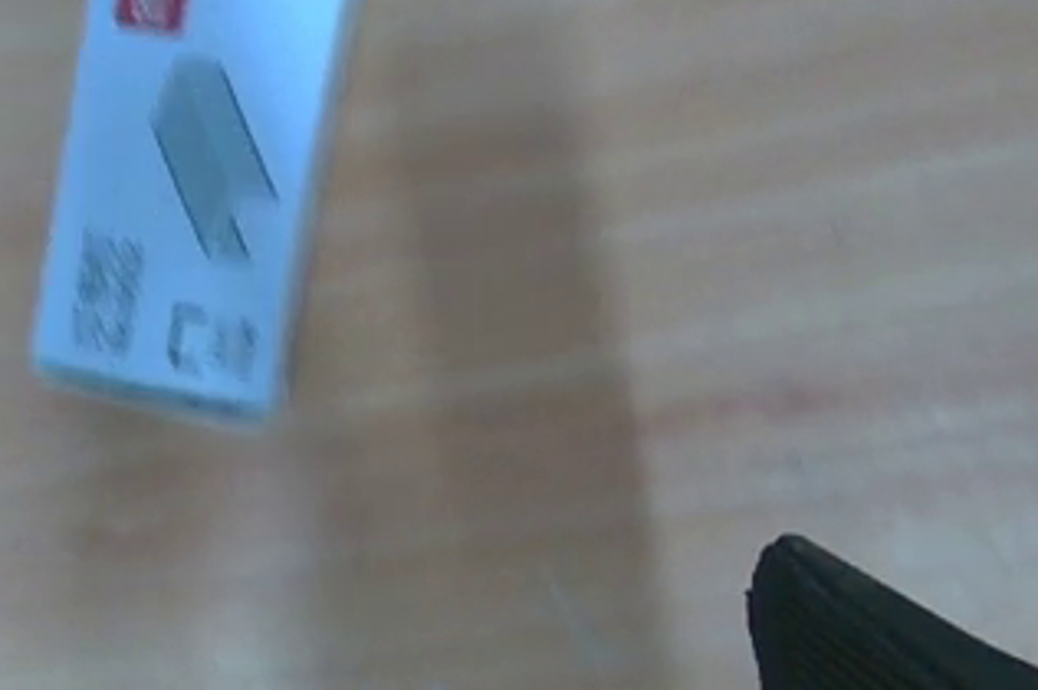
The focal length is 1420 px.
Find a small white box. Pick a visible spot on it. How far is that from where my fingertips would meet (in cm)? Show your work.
Where the fingertips would meet: at (360, 556), depth: about 14.9 cm
Small white box: at (221, 11), depth: about 16.5 cm
Forward = object depth - fingertip depth = 16.5 - 14.9 = 1.6 cm
Right of the fingertips: about -1.6 cm
Down from the fingertips: about -6.1 cm
Straight-line distance = sqrt(forward^2 + right^2 + down^2) = sqrt(1.6^2 + (-1.6)^2 + (-6.1)^2) = 6.5 cm
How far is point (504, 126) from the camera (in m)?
0.18
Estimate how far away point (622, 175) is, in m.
0.18
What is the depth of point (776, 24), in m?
0.18
